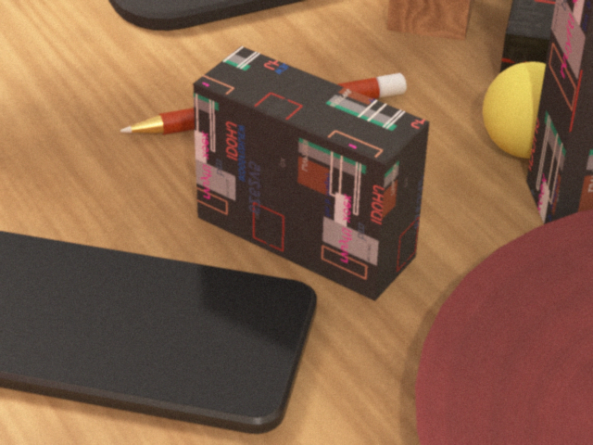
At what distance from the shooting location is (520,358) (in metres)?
0.48

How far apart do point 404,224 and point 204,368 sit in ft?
0.30

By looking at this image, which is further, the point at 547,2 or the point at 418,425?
the point at 547,2

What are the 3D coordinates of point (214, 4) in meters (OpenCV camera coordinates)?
(-0.039, -0.103, 0.653)

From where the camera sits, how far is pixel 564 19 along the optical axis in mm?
507

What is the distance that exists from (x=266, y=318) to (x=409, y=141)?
8.1 cm

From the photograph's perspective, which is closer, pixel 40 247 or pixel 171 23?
pixel 40 247

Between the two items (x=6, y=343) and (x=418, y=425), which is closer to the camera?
(x=418, y=425)

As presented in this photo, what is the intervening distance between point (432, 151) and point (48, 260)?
0.560 ft

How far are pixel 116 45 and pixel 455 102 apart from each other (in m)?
0.16

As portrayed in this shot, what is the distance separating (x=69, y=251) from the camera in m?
0.52

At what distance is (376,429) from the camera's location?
470 millimetres

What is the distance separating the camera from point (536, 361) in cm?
48.4

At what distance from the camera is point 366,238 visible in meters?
0.50

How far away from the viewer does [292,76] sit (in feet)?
1.68

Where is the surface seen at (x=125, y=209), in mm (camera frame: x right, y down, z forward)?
(-68, -5, 555)

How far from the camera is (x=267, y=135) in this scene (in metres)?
0.50
